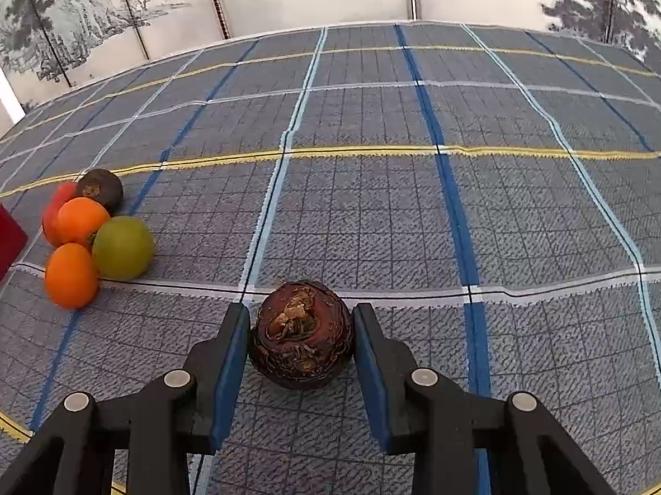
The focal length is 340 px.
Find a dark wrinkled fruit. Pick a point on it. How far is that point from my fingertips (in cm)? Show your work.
Where the fingertips would meet: pixel (303, 319), depth: about 12.9 cm
Dark wrinkled fruit: pixel (301, 337), depth: about 10.4 cm
Ahead = object depth - fingertip depth = 10.4 - 12.9 = -2.5 cm
Right of the fingertips: about -0.1 cm
Down from the fingertips: about -0.1 cm
Distance = sqrt(ahead^2 + right^2 + down^2) = sqrt((-2.5)^2 + (-0.1)^2 + (-0.1)^2) = 2.5 cm
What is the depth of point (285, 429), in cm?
11.3
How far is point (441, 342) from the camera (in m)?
0.125
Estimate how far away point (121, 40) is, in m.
1.056
